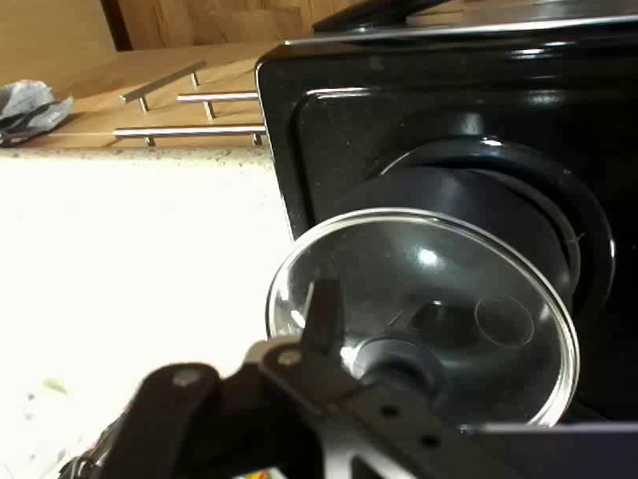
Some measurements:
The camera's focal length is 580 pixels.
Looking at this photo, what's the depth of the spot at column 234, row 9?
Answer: It's 142.6 centimetres away.
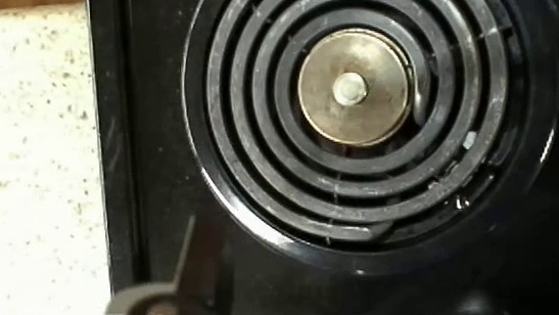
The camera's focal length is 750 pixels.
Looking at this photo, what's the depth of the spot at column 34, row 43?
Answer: It's 48.3 centimetres away.
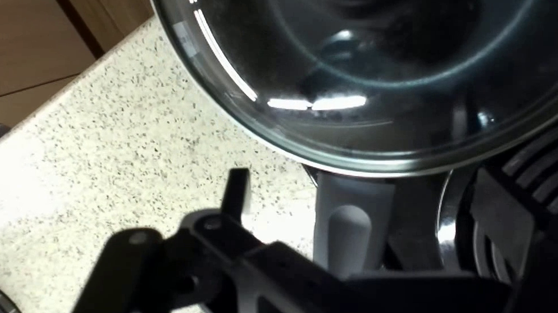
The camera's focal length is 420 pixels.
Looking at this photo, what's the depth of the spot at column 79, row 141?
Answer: It's 43.3 centimetres away.
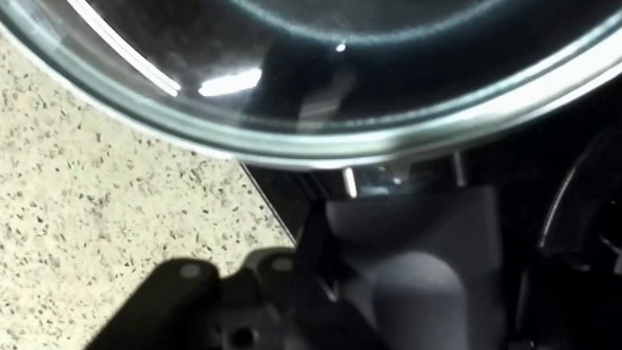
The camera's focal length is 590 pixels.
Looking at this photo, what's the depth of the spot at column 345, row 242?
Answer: It's 13.8 centimetres away.
